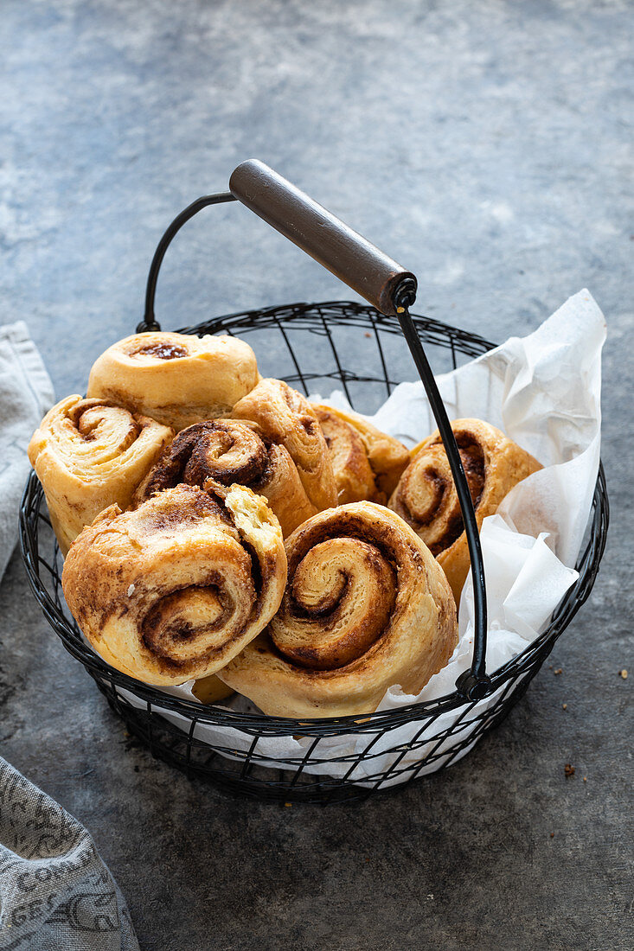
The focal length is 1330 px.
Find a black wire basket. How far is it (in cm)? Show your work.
Position in the image: (329, 740)
Edges: (301, 797), (315, 255)
Size in the image = √((315 - 301)² + (797 - 255)²) = 542 px
Physical size ≈ 23.4 cm
Distance from the camera = focal length · physical size / size in the image = 1330 · 23.4 / 542 = 57.4 cm
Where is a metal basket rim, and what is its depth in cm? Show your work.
Position in the image: (310, 724)
Edges: (48, 615), (599, 552)
Size in the image = √((599 - 48)² + (615 - 552)²) = 555 px
Physical size ≈ 22.2 cm
Distance from the camera = focal length · physical size / size in the image = 1330 · 22.2 / 555 = 53.2 cm
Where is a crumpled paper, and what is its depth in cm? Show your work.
Position in the image: (512, 538)
Edges: (352, 777), (599, 313)
Size in the image = √((599 - 352)² + (777 - 313)²) = 526 px
Physical size ≈ 23.8 cm
Distance from the camera = focal length · physical size / size in the image = 1330 · 23.8 / 526 = 60.2 cm
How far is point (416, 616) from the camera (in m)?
0.53
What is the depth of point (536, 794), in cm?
59.4
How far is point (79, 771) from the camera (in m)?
0.61
